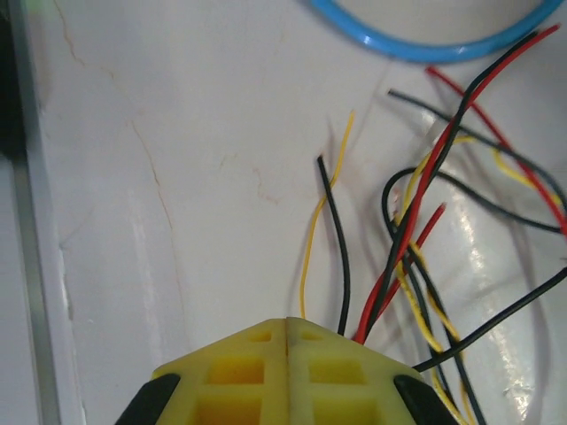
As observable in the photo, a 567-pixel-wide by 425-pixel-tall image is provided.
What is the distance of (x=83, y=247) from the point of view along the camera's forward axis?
0.566 feet

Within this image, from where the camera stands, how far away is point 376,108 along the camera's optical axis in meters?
0.187

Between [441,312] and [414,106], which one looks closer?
[441,312]

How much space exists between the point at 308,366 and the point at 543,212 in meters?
0.173

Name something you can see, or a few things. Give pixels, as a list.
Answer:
- red strand [428, 229]

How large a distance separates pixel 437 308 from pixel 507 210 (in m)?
0.068

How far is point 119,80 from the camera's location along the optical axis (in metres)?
0.188

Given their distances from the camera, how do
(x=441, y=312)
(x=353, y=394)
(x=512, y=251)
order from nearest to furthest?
(x=353, y=394), (x=441, y=312), (x=512, y=251)

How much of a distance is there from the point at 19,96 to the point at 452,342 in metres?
0.250

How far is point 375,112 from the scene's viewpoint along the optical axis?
0.612 ft

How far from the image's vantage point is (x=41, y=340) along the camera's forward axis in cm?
16.5

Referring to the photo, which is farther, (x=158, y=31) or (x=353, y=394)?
(x=158, y=31)

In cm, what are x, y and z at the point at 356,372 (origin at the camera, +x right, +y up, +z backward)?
(1.5, -3.2, -7.0)

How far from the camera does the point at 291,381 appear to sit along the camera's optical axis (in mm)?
62

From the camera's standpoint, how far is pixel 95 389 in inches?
6.35

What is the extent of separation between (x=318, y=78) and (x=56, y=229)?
0.158 metres

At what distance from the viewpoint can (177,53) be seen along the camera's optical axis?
7.54 inches

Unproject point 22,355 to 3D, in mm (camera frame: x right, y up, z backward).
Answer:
(-123, -68, -163)
